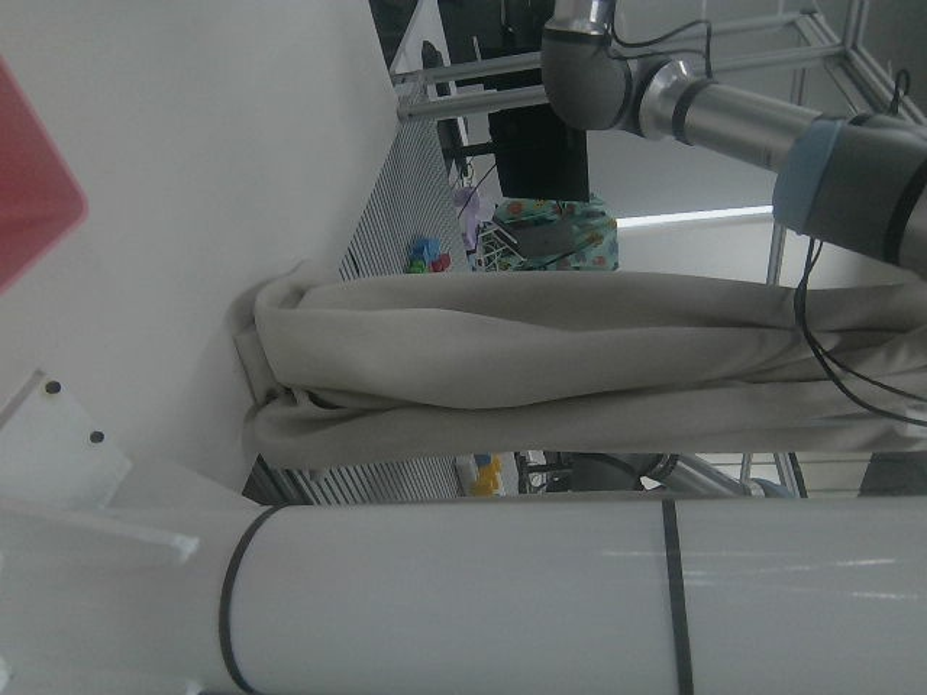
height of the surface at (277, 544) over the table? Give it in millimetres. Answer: 215
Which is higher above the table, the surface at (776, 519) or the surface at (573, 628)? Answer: surface at (776, 519)
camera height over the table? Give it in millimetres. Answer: 429
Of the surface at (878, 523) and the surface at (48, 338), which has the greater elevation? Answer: surface at (878, 523)
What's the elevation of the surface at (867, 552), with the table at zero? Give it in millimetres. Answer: 551
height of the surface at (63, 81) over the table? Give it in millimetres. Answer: 0
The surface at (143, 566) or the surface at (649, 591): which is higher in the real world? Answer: surface at (649, 591)
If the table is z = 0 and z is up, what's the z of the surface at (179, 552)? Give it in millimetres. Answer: 154
